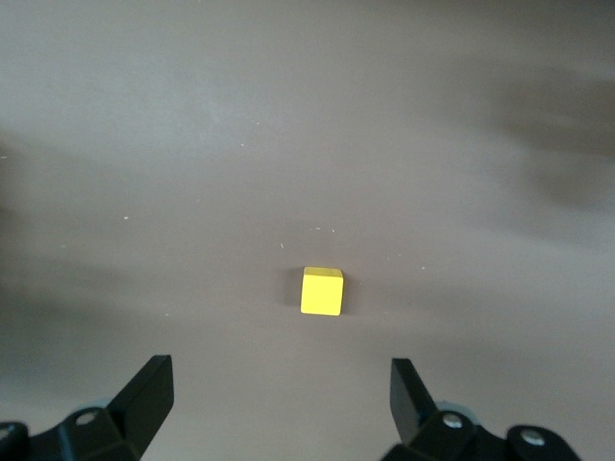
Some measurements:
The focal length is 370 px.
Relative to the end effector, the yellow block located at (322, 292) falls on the right.
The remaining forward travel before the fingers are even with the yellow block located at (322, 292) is 29.4 centimeters.
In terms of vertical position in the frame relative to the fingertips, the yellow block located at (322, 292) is further up.
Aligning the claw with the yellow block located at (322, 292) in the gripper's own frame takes 2.9 centimeters right and 5.0 centimeters down.
